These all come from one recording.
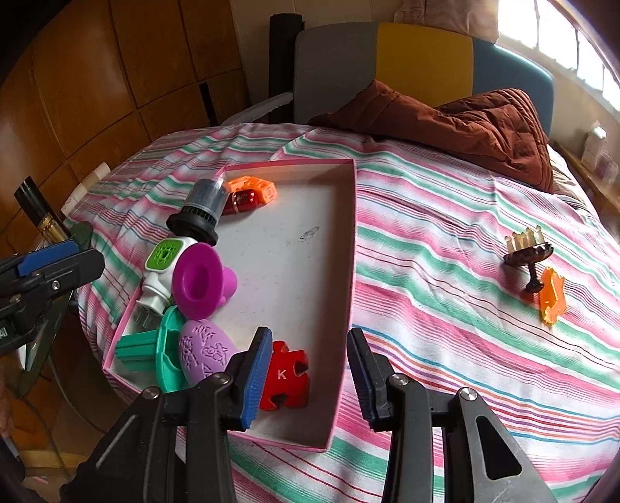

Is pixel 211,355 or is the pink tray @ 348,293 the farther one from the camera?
The pink tray @ 348,293
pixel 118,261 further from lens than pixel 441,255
Yes
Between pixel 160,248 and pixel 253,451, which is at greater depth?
Pixel 160,248
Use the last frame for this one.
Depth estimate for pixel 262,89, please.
44.7 inches
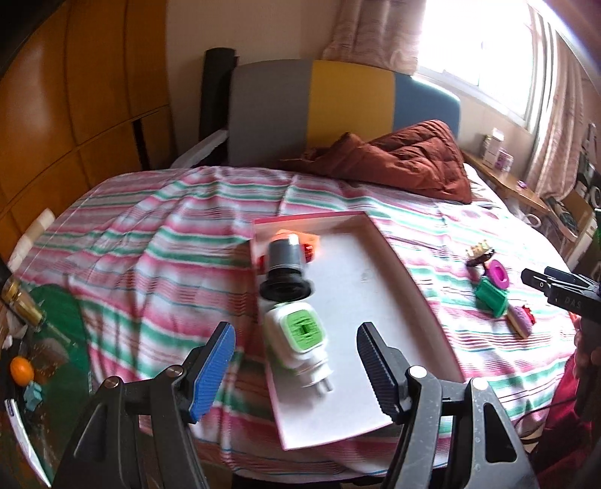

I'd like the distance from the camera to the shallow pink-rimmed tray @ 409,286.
10.5 inches
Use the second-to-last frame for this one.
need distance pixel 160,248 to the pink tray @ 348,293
6.7 inches
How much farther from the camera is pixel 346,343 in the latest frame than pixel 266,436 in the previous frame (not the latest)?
4.2 inches
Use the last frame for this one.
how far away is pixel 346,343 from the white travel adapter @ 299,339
2.8 inches
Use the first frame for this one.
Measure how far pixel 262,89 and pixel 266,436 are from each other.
63.4 inches
